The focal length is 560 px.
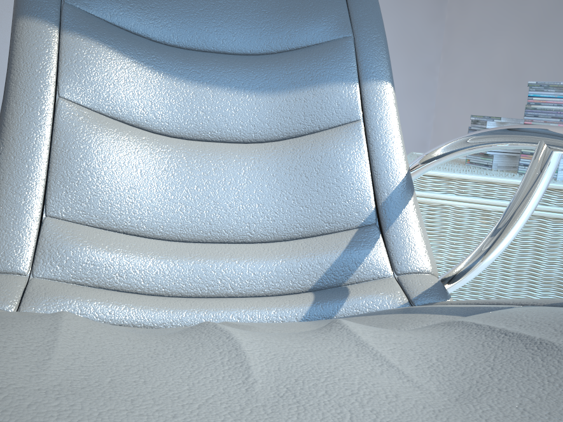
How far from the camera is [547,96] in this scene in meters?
1.70

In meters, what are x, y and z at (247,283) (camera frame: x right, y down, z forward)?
(-0.05, 0.11, 0.86)

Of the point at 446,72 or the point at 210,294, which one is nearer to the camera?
the point at 210,294

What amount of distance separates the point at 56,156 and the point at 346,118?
49 cm

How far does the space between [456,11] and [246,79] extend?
311cm

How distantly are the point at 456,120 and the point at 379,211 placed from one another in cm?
294

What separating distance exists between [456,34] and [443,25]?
0.19 metres

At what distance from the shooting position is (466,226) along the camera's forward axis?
1.66 meters

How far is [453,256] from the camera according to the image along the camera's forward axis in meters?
1.69

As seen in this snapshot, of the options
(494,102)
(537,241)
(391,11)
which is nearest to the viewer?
(537,241)

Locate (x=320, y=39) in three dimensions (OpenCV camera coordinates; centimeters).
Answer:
(8, -34, 110)

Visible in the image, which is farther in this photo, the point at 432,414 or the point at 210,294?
the point at 210,294

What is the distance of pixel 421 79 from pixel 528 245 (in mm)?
2490

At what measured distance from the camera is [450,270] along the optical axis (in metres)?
0.91

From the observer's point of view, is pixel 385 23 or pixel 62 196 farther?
pixel 385 23

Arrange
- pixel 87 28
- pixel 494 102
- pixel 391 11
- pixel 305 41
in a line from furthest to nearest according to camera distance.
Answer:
pixel 391 11 → pixel 494 102 → pixel 305 41 → pixel 87 28

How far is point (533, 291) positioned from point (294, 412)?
5.05 feet

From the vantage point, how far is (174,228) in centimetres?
89

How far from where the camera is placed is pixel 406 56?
12.5ft

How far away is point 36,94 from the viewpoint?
882 millimetres

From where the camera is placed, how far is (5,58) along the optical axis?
130 inches

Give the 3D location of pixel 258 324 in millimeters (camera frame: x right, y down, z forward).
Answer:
(-27, 136, 678)

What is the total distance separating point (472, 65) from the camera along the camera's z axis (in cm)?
349
